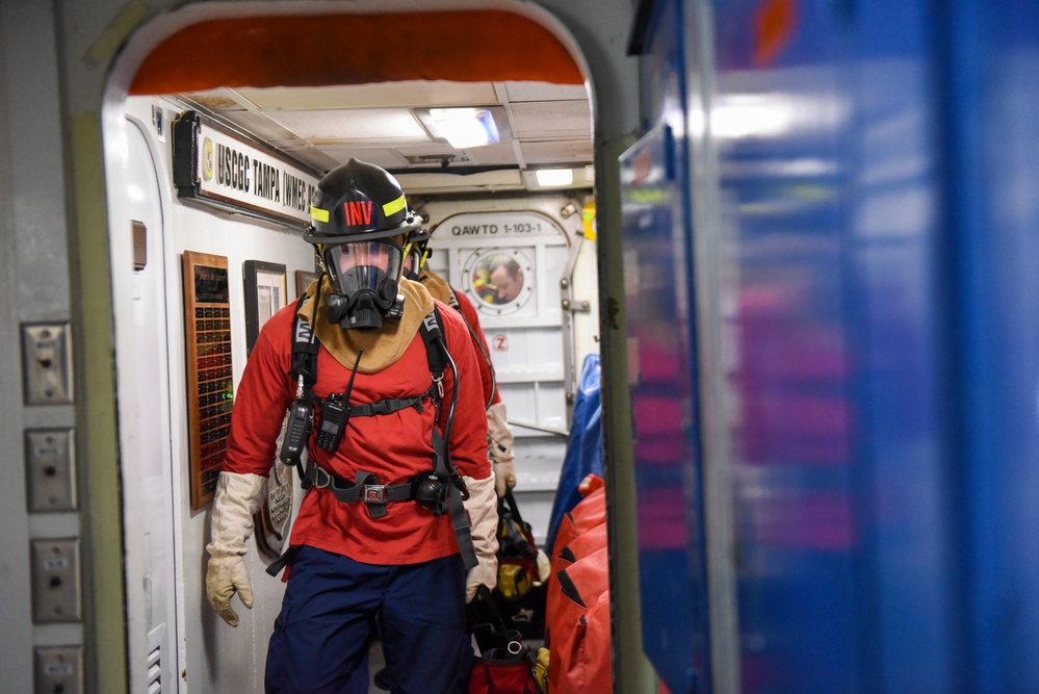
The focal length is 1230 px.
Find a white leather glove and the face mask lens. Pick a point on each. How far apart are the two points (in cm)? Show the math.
White leather glove: pixel (232, 541), depth ≈ 261.5 cm
Face mask lens: pixel (364, 264), depth ≈ 264.5 cm
Gap across the image ≈ 65.0 cm
Depth gap = 264.5 − 261.5 = 3.0 cm
Straight-line distance = √(gap across the image² + depth gap²) = √(65.0² + 3.0²) = 65.1 cm
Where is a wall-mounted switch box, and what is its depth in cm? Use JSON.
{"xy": [56, 581], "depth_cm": 181.2}
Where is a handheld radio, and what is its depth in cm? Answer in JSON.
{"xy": [336, 413], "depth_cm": 256.0}
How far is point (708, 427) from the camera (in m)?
1.444
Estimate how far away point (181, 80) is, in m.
1.920
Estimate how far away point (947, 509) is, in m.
1.238
